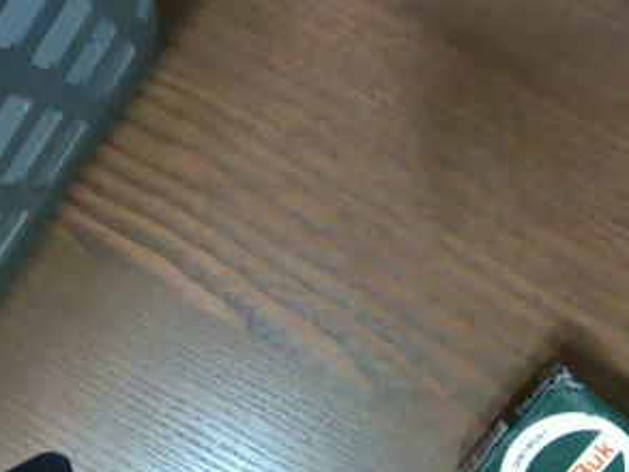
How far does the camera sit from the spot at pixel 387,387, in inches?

Around 11.1 inches.

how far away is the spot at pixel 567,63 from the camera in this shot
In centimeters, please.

Around 28.0 centimeters.

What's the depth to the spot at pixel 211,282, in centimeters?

Around 29.3 centimeters.

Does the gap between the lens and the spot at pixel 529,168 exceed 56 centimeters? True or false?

False.

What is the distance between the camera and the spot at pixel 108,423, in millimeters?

Around 296 millimeters.

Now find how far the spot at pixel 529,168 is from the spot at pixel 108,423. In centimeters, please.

Around 20.2 centimeters.

